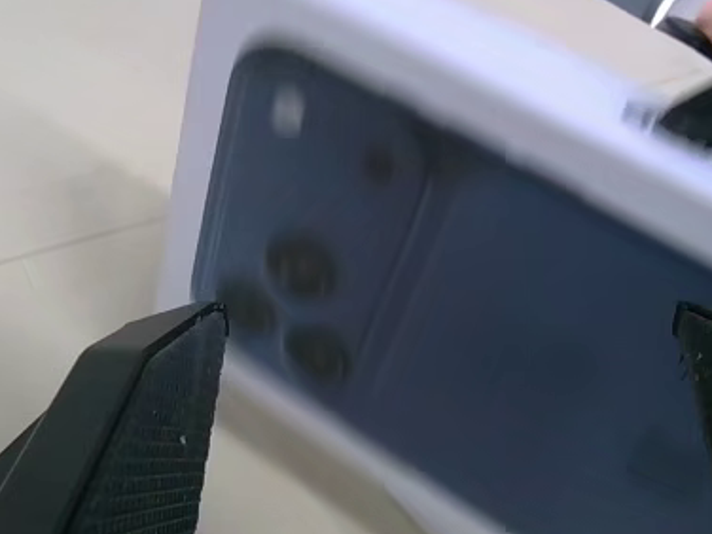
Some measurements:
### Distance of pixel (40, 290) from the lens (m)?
0.255

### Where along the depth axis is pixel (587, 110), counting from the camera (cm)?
12.4

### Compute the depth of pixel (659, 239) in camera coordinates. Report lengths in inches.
4.8

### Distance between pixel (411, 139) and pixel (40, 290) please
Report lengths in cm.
16.7

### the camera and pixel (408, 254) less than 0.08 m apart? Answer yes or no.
No

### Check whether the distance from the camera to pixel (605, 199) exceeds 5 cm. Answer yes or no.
Yes

